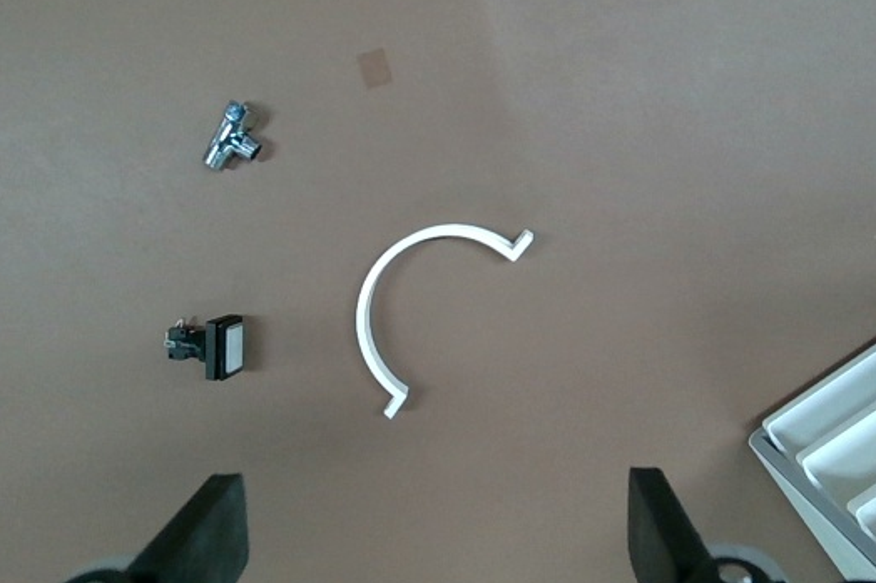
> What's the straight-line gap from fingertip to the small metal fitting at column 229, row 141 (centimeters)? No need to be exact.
45
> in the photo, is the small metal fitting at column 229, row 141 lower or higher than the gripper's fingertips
higher
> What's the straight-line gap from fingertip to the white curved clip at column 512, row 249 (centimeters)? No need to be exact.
38
